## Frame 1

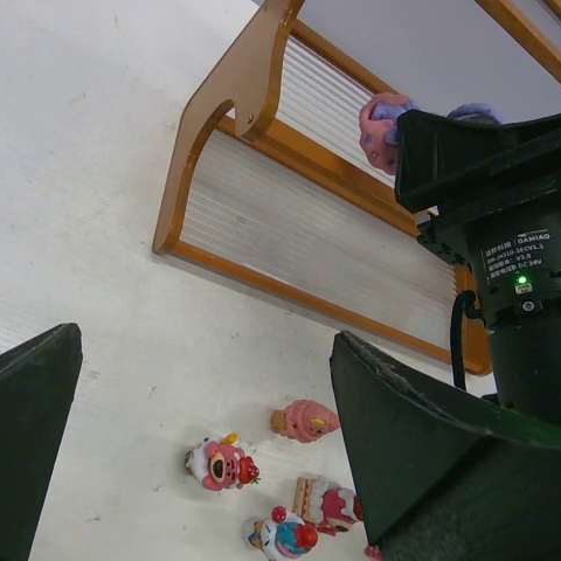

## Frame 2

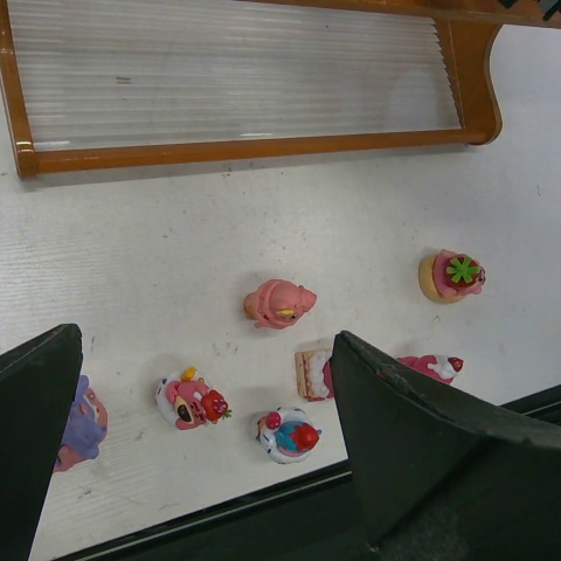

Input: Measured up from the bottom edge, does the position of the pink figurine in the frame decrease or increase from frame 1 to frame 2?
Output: increase
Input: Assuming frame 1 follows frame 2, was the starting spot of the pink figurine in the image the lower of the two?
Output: no
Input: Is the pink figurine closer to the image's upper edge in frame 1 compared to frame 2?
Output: no
